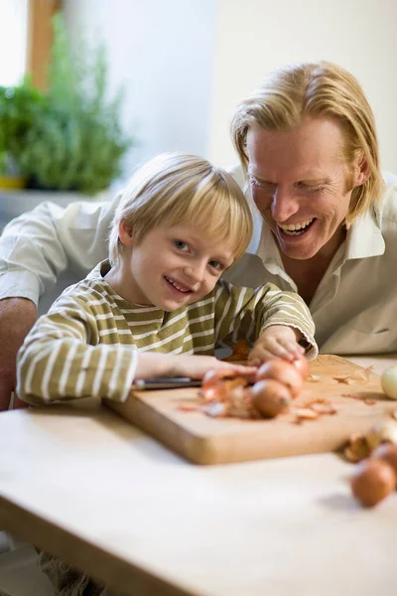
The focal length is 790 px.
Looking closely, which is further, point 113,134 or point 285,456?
point 113,134

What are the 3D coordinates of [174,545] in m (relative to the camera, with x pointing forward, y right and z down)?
(0.77, -0.02, 0.24)

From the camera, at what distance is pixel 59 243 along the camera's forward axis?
1.77 meters

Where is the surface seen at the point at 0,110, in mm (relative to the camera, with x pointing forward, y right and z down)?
(2684, -671, -634)

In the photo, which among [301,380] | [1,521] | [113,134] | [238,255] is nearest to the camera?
[1,521]

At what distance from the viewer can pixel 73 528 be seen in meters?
0.80

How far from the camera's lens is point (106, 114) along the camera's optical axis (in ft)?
9.06

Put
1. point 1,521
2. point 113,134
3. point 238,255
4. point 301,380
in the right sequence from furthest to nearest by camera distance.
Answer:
point 113,134, point 238,255, point 301,380, point 1,521

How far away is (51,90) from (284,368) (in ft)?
6.64

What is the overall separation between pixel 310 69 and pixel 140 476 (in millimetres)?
914

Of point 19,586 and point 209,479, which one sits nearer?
point 209,479

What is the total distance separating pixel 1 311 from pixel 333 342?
2.23ft

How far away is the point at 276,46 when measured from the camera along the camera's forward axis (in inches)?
104

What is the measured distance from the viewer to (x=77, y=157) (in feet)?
8.83

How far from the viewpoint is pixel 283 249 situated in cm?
160

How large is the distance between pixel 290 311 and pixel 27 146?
160 centimetres

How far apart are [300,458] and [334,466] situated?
0.05 metres

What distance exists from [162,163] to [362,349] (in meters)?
0.59

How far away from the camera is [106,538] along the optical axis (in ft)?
2.55

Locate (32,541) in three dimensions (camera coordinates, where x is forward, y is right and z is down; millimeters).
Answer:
(847, -178, 261)

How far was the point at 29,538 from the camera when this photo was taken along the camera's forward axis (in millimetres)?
850

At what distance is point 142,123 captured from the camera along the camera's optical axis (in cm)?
286

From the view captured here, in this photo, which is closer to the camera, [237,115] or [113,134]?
[237,115]
